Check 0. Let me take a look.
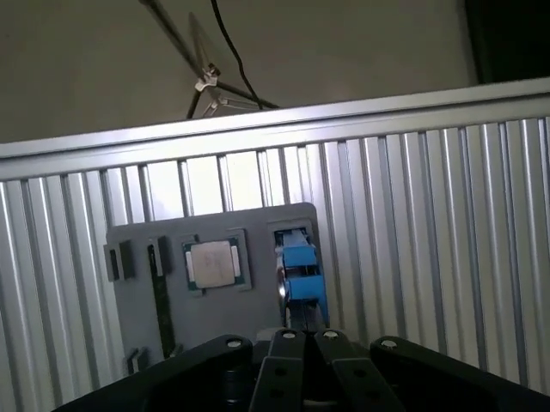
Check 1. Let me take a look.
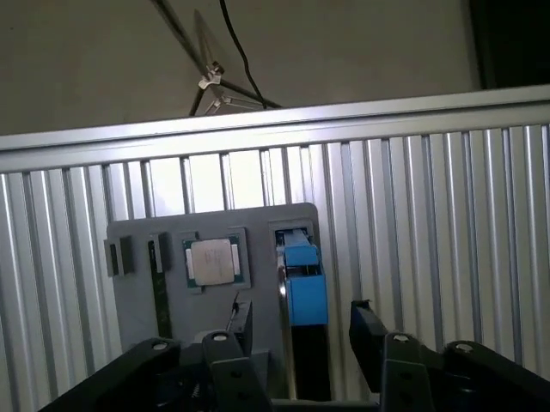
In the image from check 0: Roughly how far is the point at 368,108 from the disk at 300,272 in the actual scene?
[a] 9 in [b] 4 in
[a]
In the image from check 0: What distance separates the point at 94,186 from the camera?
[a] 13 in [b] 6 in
[a]
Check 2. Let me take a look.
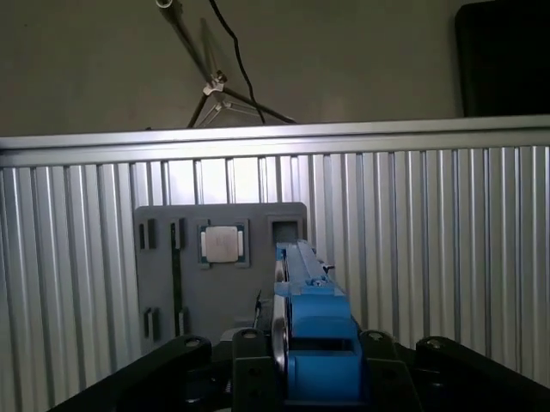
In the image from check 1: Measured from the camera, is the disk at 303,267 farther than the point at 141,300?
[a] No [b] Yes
[a]
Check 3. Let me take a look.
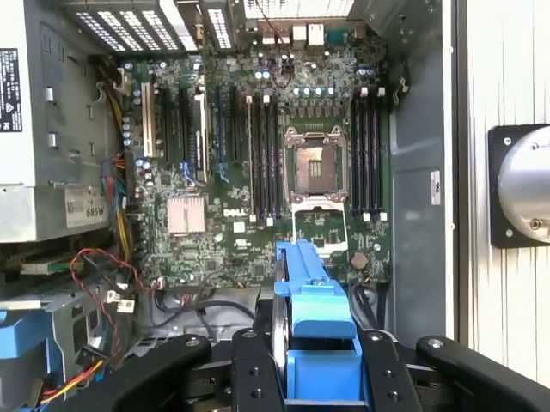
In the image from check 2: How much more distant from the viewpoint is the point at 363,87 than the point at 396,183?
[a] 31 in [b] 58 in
[a]
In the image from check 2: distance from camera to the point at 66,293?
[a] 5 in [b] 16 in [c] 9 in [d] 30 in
[b]
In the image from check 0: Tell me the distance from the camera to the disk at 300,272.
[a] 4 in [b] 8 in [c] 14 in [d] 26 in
[b]
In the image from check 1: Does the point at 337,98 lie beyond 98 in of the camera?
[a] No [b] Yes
[a]
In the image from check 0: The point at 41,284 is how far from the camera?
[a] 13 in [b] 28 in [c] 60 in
[a]
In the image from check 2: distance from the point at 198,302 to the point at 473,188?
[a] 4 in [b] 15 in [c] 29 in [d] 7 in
[b]
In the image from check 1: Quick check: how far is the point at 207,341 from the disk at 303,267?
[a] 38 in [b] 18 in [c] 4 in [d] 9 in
[c]
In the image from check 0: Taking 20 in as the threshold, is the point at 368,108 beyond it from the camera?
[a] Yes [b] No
[b]
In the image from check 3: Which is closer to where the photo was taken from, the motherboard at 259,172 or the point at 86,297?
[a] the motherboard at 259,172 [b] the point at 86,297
[b]
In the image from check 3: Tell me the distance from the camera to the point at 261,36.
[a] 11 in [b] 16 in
[b]
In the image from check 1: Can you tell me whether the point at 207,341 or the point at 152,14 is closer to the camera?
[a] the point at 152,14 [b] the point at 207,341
[b]
